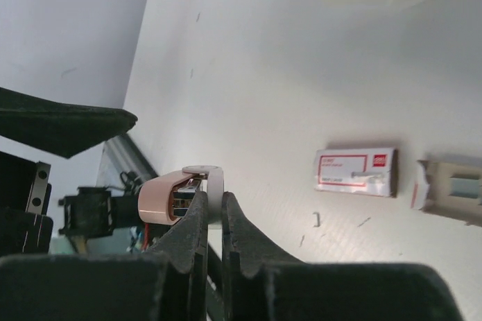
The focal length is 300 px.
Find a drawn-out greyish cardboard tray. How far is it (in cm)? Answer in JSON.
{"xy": [460, 192], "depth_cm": 20.0}
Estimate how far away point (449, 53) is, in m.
0.208
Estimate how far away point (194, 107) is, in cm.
46.6
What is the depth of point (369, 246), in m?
0.250
